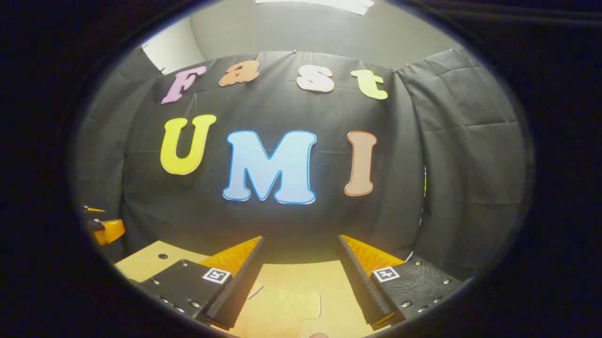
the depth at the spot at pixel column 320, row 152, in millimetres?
~639 mm

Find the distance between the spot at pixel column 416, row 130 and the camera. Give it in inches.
~24.5 in

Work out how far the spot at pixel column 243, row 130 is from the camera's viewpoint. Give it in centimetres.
~63.5 cm

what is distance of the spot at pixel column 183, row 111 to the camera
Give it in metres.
~0.592 m

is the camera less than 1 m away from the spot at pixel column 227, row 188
Yes

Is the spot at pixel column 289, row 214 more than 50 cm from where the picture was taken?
Yes

